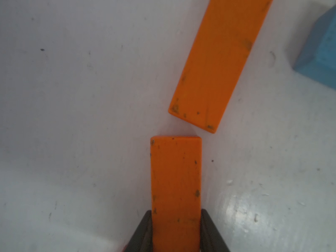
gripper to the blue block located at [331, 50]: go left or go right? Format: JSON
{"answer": "right"}
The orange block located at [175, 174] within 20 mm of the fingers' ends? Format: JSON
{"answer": false}
